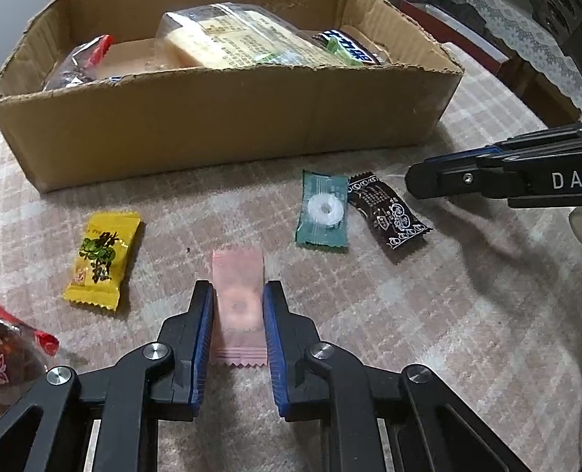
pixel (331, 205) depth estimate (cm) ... 15.7
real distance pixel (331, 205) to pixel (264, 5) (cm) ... 20.1
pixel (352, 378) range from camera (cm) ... 7.3
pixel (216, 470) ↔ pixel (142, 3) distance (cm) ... 30.4
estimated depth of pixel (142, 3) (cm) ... 18.6
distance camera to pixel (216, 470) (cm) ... 9.2
